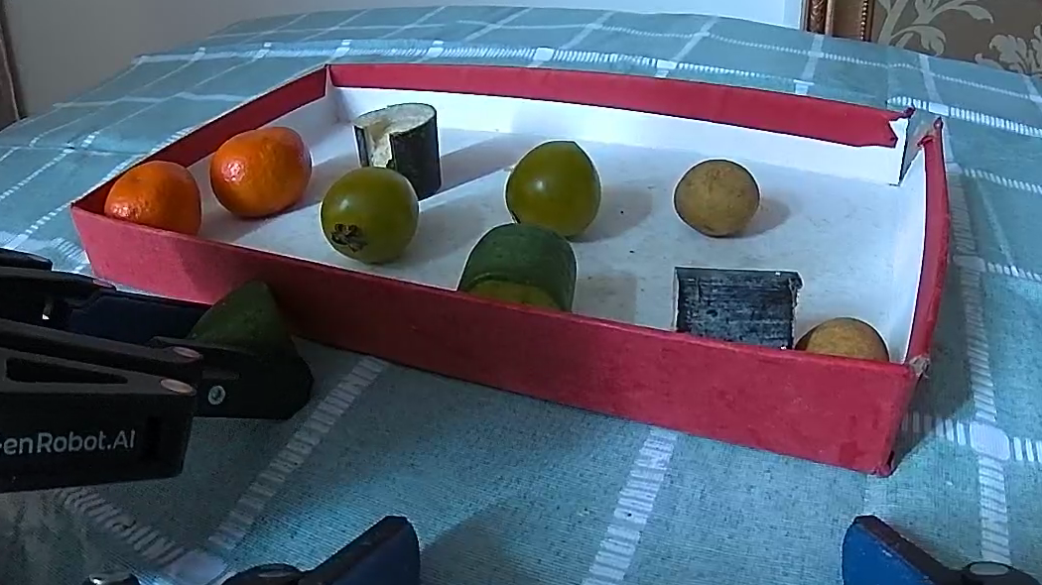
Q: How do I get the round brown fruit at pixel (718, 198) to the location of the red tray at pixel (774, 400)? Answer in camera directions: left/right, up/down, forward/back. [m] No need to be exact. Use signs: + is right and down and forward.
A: (0.00, 0.07, -0.09)
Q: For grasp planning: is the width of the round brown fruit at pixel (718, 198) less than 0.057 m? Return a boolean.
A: true
